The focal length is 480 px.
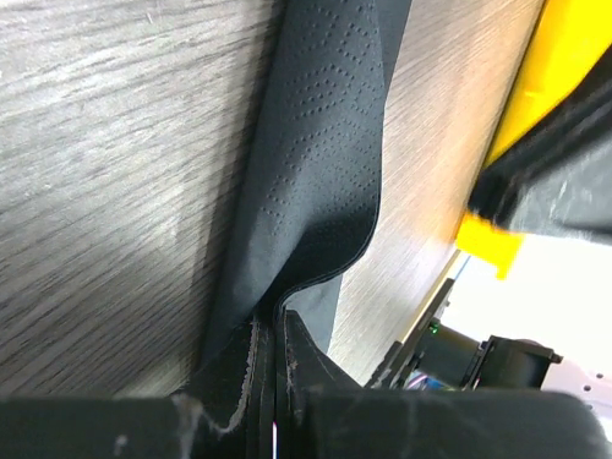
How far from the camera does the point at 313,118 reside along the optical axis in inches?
4.85

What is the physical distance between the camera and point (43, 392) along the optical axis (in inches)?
3.41

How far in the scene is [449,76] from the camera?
0.248 m

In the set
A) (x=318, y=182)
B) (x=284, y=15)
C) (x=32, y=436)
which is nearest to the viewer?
(x=32, y=436)

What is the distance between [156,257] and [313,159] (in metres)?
0.050

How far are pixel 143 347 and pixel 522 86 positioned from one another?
1.388 feet

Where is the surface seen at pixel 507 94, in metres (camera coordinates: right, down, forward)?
(0.177, -0.118, 0.437)

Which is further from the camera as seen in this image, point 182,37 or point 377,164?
point 377,164

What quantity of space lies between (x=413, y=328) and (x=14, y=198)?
50.4cm

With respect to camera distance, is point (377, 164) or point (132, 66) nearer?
point (132, 66)

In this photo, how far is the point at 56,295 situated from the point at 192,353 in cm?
5.6

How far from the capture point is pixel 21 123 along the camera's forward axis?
0.214 ft

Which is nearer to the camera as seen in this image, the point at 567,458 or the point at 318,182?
the point at 567,458

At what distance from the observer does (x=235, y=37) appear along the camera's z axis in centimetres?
9.8

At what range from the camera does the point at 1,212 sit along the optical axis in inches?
2.65

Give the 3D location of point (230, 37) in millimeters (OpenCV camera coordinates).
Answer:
(-15, -38, 96)

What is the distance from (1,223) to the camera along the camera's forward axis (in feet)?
0.222

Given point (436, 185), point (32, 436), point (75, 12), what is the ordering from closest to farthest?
point (32, 436), point (75, 12), point (436, 185)

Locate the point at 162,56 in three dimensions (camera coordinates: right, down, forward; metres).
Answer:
(-0.025, -0.030, 0.083)

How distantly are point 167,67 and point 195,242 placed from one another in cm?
4.2

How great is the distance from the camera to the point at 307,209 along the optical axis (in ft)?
0.450

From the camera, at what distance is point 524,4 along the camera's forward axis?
34.0 centimetres

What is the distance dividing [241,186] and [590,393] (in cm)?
45.5
